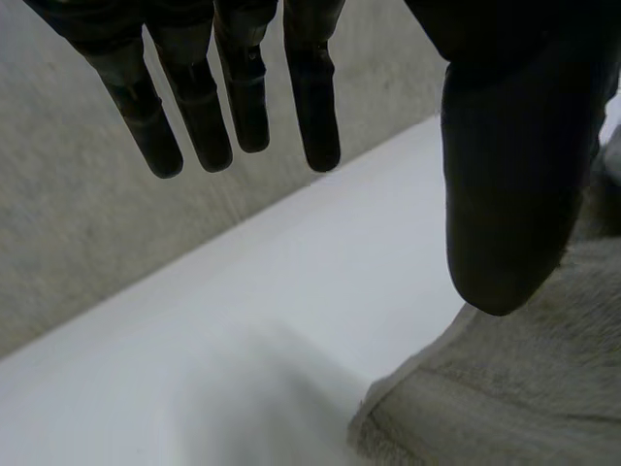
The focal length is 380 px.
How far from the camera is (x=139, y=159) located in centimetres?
57.3

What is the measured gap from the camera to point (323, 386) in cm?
27.3

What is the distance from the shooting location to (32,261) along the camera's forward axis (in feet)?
1.709

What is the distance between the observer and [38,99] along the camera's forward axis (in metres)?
0.500

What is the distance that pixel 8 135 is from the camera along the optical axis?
19.27 inches

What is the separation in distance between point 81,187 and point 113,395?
331mm

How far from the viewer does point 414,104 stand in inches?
33.09

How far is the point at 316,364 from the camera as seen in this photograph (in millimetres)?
293

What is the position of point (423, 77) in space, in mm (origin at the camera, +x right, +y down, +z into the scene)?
(250, -355, 844)

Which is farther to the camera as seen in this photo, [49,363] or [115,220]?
[115,220]

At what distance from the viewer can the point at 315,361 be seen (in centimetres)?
29.6

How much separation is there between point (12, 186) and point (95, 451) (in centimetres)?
39.6

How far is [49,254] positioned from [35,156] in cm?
13.5

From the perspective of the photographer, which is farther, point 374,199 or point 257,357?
point 374,199

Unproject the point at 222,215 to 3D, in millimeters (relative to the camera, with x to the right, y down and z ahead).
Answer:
(-152, -36, 651)

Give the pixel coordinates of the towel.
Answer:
(504, 397)

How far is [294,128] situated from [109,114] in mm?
303

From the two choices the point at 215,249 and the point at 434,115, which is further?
the point at 434,115
